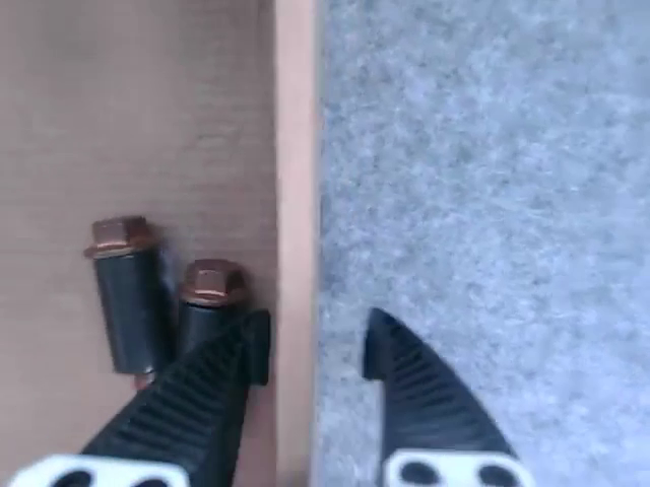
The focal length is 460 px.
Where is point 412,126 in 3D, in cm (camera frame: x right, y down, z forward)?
(2.4, -3.5, 13.5)

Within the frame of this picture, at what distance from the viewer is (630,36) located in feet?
0.415

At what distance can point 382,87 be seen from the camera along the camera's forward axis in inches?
5.29

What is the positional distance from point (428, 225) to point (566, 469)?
0.295ft

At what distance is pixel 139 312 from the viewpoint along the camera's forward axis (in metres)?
0.127

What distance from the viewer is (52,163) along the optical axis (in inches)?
5.20

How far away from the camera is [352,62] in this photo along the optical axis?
13.4cm

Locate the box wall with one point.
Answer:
(297, 152)

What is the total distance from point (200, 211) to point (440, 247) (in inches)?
2.83

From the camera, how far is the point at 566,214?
0.443 feet

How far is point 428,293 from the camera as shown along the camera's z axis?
0.141m

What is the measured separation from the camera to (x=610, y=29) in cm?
12.7

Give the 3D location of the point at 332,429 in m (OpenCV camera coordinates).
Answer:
(0.000, 0.061, 0.150)

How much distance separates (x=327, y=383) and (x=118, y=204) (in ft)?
0.276

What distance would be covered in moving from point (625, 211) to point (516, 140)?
0.038 meters
